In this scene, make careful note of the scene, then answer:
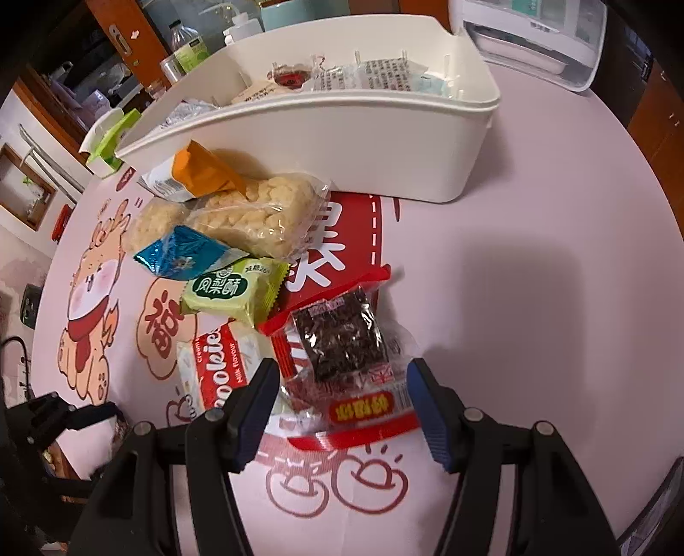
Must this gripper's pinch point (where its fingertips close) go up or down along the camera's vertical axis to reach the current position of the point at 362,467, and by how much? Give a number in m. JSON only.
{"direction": "down", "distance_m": 0.058}

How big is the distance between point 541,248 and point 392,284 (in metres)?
0.112

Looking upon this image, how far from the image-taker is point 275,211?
0.149 metres

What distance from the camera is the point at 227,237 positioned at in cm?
15.4

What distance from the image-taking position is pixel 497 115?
18.9 centimetres

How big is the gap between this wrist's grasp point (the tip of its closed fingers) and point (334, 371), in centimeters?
0.7

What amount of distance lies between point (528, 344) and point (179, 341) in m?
0.237

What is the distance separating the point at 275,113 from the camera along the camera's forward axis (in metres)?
0.110

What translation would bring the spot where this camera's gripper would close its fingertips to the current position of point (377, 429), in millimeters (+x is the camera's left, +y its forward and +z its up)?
(-16, -12, -31)

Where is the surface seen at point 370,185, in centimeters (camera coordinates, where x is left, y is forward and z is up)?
(-1.8, 16.1, 7.2)

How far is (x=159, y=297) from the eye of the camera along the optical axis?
0.184 meters

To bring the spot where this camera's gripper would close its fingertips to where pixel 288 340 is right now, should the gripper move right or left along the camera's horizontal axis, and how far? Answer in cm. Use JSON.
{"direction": "left", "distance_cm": 3.3}

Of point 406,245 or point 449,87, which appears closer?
point 406,245

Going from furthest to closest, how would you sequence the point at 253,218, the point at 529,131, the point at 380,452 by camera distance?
the point at 529,131, the point at 253,218, the point at 380,452

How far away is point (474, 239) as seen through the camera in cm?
15.2

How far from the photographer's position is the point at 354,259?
16.2 cm

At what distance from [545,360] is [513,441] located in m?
0.086

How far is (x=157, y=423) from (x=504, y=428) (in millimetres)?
223

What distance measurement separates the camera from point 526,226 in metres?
0.147

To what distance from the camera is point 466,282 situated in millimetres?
144

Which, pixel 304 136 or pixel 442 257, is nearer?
pixel 304 136

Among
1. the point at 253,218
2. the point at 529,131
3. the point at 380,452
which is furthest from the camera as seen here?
the point at 529,131

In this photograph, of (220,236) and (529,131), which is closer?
(220,236)

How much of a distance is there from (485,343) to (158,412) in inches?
9.22

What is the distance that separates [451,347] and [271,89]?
13.17 inches

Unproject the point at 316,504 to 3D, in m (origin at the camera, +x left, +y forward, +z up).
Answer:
(0.015, 0.116, -0.123)

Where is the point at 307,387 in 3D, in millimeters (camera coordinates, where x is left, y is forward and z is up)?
(18, 130, -48)
